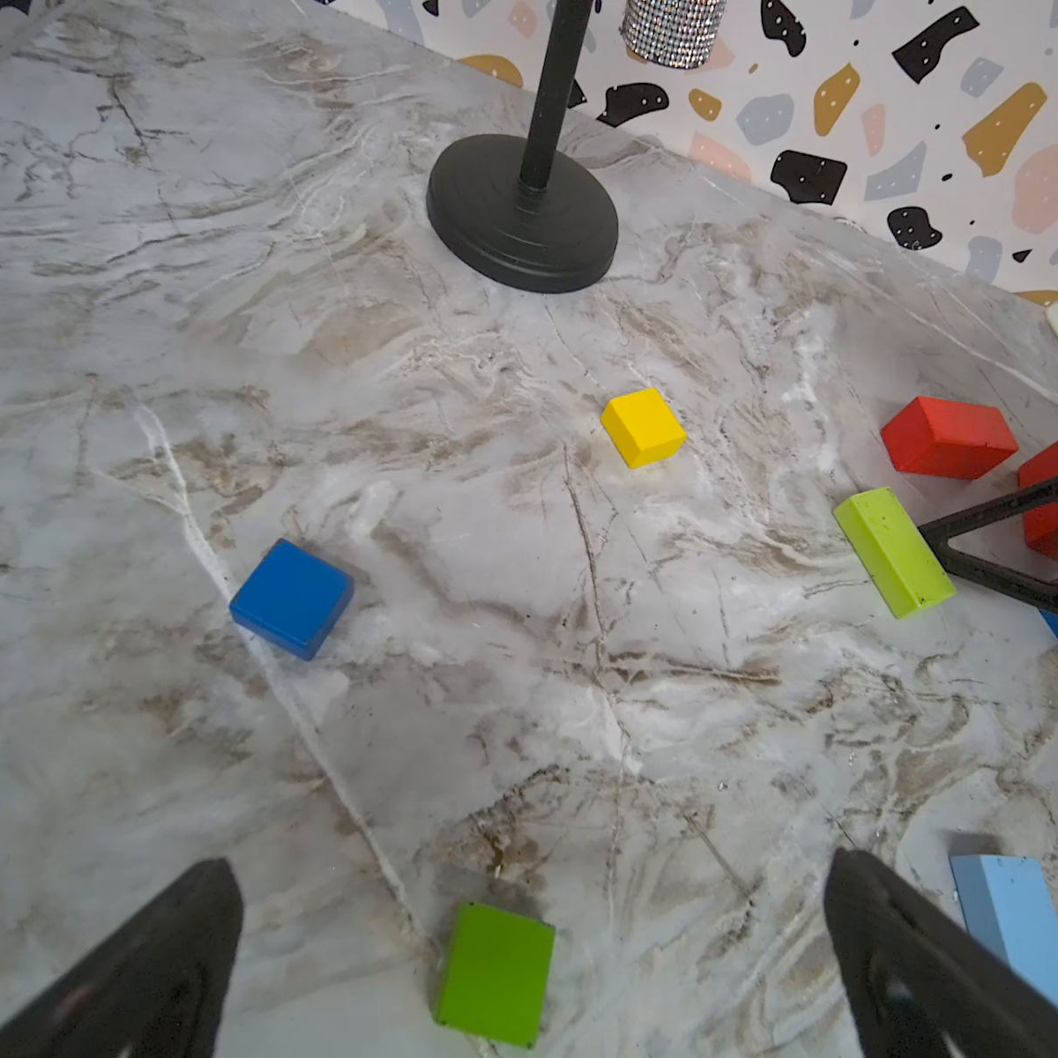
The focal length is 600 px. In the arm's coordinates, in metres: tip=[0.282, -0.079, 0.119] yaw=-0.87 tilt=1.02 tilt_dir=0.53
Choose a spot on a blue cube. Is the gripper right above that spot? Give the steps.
Blue cube: at (291, 598)
Spot straight below the gripper: (437, 916)
Error right in the image ~ -0.060 m
Error up in the image ~ 0.091 m
Image right, in the arm's axes = (cos(yaw), sin(yaw)) = (cos(-0.87), sin(-0.87)) = (0.645, -0.764)
Image up, in the arm's axes = (-sin(yaw), cos(yaw)) = (0.764, 0.645)
Move = error right * image right + error up * image up = -0.060 * (0.645, -0.764) + 0.091 * (0.764, 0.645) = (0.031, 0.105) m
Goal = tip + move = (0.282, -0.079) + (0.031, 0.105) = (0.313, 0.026) m
Length of the move = sqrt(0.031**2 + 0.105**2) = 0.109 m
Lined up (within 0.02 m)? 0.109 >= 0.02, so no
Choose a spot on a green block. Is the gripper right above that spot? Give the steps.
Green block: at (494, 972)
Spot straight below the gripper: (437, 916)
Error right in the image ~ 0.016 m
Error up in the image ~ -0.014 m
Image right, in the arm's axes = (cos(yaw), sin(yaw)) = (cos(-0.87), sin(-0.87)) = (0.645, -0.764)
Image up, in the arm's axes = (-sin(yaw), cos(yaw)) = (0.764, 0.645)
Move = error right * image right + error up * image up = 0.016 * (0.645, -0.764) + (-0.014) * (0.764, 0.645) = (0.000, -0.021) m
Goal = tip + move = (0.282, -0.079) + (0.000, -0.021) = (0.282, -0.100) m
Length of the move = sqrt(0.000**2 + (-0.021)**2) = 0.021 m
Lined up (within 0.02 m)? 0.021 >= 0.02, so no
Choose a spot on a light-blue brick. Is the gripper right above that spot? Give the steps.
Light-blue brick: at (1012, 917)
Spot straight below the gripper: (437, 916)
Error right in the image ~ 0.213 m
Error up in the image ~ -0.002 m
Image right, in the arm's axes = (cos(yaw), sin(yaw)) = (cos(-0.87), sin(-0.87)) = (0.645, -0.764)
Image up, in the arm's axes = (-sin(yaw), cos(yaw)) = (0.764, 0.645)
Move = error right * image right + error up * image up = 0.213 * (0.645, -0.764) + (-0.002) * (0.764, 0.645) = (0.136, -0.164) m
Goal = tip + move = (0.282, -0.079) + (0.136, -0.164) = (0.418, -0.243) m
Length of the move = sqrt(0.136**2 + (-0.164)**2) = 0.213 m
Lined up (within 0.02 m)? 0.213 >= 0.02, so no
